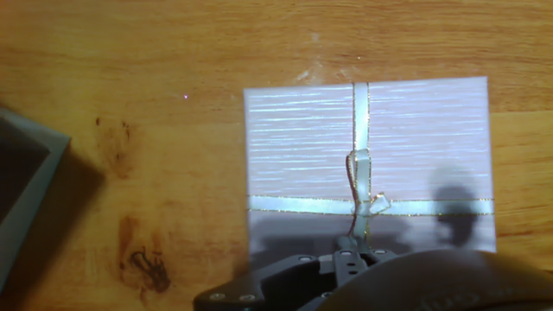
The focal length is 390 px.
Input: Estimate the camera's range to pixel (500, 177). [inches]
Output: Maybe 10.6 in.
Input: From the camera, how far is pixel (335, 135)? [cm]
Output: Roughly 24.0 cm from the viewpoint.
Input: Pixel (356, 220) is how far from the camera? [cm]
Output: 23.7 cm from the camera.
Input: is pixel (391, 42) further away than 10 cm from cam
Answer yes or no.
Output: Yes
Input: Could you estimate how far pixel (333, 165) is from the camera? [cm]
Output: It's about 23.9 cm away.
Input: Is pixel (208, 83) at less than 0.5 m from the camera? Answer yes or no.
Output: Yes
